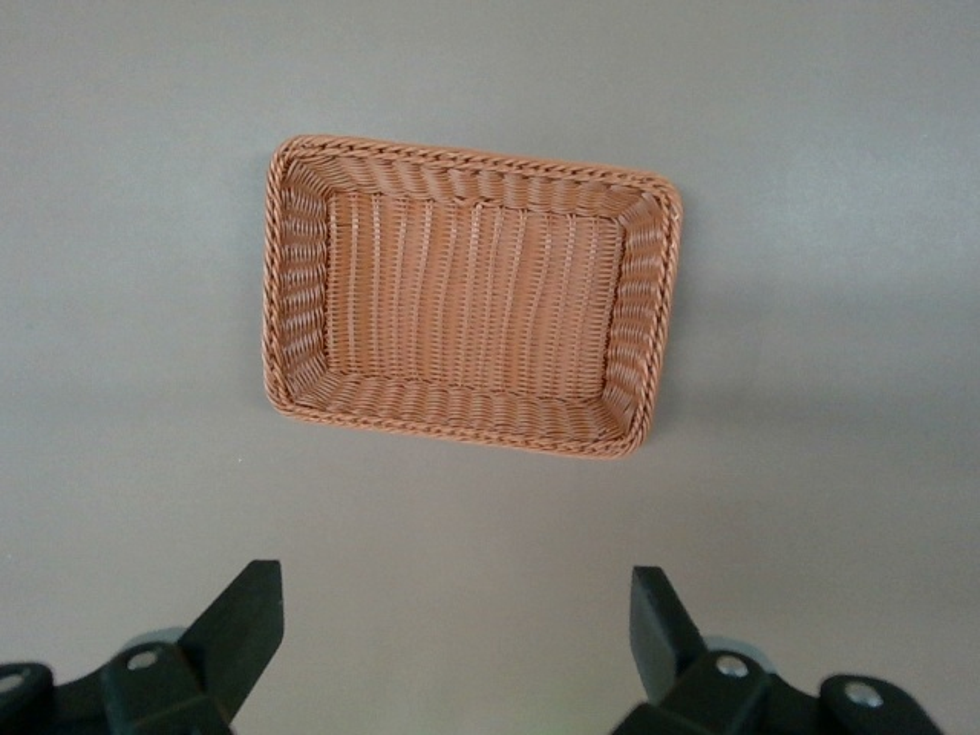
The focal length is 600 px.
(1) From the camera, how far is the brown basket at pixel (461, 294)?
Solution: 56.0 centimetres from the camera.
(2) Operator here: in the gripper camera, should I jog up or down to aim at the brown basket at pixel (461, 294)?
Solution: Shift up.
